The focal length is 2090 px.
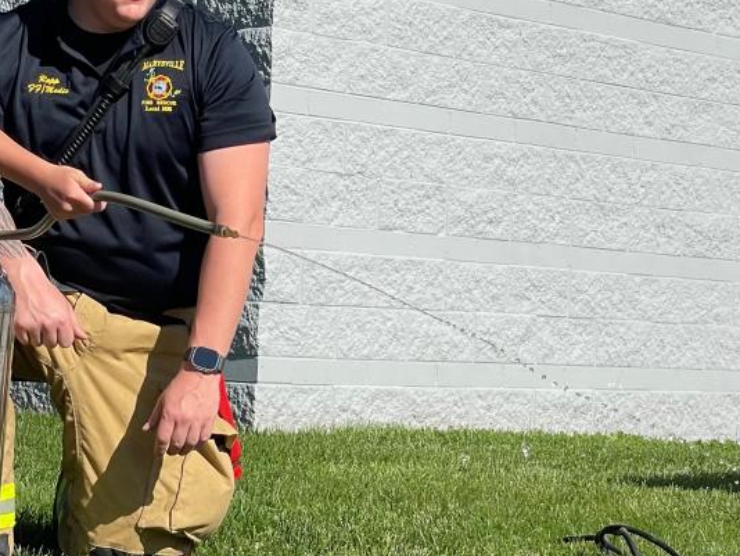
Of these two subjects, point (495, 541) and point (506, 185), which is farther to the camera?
point (506, 185)

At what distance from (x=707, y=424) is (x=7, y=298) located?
8.39 m

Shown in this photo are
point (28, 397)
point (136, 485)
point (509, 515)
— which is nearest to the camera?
point (136, 485)

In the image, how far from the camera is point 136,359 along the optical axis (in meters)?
5.76

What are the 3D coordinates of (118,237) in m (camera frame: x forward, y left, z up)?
(5.77, 0.69, 0.11)

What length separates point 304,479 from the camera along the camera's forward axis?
7783 millimetres

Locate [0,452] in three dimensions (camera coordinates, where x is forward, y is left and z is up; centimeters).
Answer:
(489, 86, -41)

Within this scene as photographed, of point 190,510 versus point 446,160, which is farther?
point 446,160

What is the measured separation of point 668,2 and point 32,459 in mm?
5679

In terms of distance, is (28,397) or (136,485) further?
(28,397)

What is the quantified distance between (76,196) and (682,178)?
8.19 metres

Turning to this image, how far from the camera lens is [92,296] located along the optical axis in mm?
5833

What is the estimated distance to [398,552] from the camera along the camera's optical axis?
5933mm

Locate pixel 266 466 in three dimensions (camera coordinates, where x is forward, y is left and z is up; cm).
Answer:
(821, 40, -74)

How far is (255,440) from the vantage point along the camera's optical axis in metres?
9.36

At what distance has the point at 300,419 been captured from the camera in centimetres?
1045

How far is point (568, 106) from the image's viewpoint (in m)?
11.8

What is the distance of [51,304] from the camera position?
540 cm

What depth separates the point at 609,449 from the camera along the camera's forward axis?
10.2m

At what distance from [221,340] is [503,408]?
6.16m

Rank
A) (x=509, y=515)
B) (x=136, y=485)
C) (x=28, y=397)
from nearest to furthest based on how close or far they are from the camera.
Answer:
(x=136, y=485) → (x=509, y=515) → (x=28, y=397)

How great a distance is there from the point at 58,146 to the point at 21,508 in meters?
1.45

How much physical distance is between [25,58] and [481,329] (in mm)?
5756
